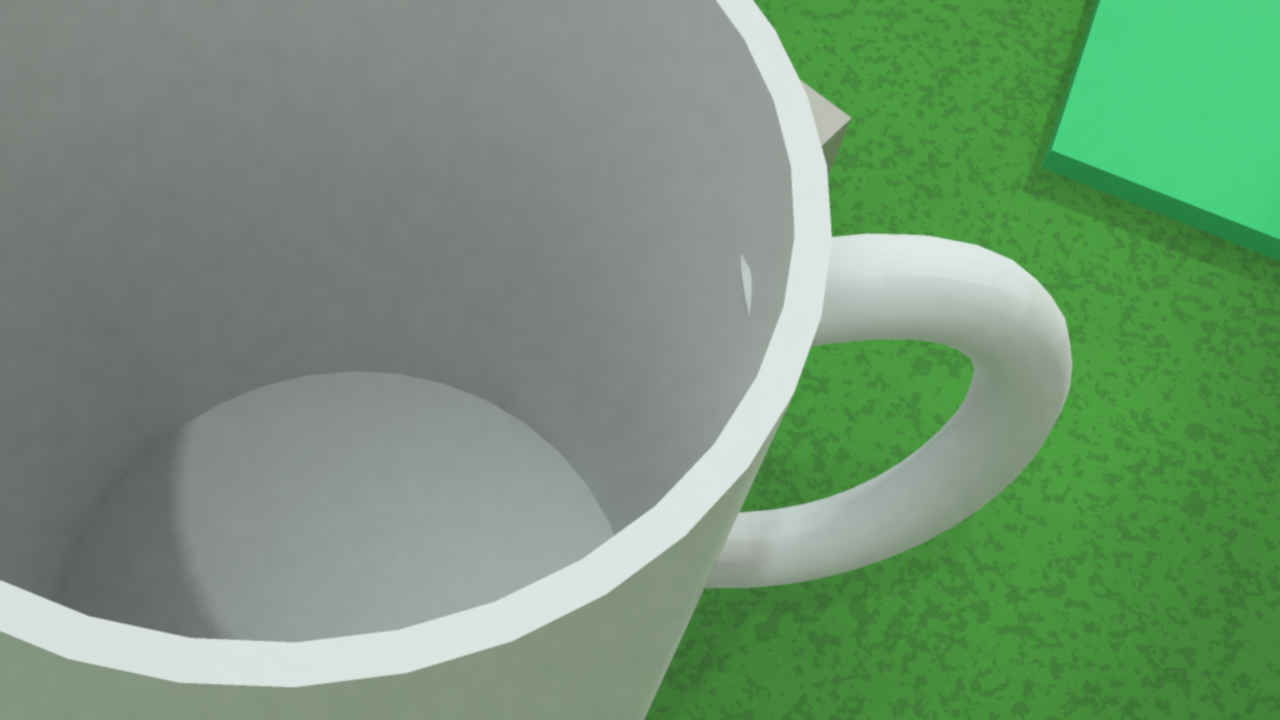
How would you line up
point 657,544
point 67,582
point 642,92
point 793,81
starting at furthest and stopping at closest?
point 67,582 > point 642,92 > point 793,81 > point 657,544

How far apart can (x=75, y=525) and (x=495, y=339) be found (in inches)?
2.42

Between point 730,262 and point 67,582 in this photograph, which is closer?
point 730,262

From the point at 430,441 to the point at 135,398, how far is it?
42 mm

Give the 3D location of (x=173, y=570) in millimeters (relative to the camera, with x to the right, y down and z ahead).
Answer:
(-64, 29, 212)

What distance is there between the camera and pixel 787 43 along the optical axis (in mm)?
277

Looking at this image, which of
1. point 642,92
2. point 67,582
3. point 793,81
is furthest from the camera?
point 67,582

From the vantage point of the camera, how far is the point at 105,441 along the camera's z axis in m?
0.206

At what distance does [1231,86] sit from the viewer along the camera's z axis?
27.9 cm

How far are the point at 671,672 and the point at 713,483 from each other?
0.112 m

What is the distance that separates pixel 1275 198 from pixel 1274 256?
0.033 ft

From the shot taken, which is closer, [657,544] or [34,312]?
[657,544]

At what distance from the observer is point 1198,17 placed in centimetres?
28.6

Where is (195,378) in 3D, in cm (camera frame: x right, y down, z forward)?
(-6.2, 0.3, 21.5)

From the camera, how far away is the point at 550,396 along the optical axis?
21.7 centimetres

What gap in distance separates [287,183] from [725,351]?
65 mm

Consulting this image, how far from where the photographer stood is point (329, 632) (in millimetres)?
211

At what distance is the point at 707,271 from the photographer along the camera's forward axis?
0.156 metres

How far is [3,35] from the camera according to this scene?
0.142 m

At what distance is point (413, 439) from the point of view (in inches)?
8.91

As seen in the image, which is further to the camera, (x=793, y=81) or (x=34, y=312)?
(x=34, y=312)

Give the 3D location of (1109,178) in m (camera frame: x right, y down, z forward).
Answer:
(0.081, -0.031, 0.267)

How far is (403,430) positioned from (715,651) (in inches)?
2.18
